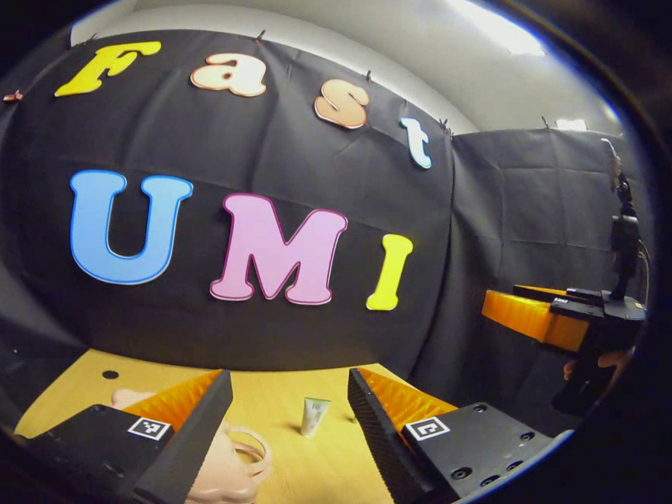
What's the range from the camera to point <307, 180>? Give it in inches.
Maybe 24.9 in.

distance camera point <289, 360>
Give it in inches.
Around 27.5 in.

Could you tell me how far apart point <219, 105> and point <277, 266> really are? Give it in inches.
Looks like 20.6 in.

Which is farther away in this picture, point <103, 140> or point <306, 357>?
Point <306, 357> is the more distant one.

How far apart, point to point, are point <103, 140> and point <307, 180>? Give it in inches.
Roughly 23.1 in.

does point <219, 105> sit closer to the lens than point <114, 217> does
No.

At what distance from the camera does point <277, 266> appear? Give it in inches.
24.7 in from the camera.

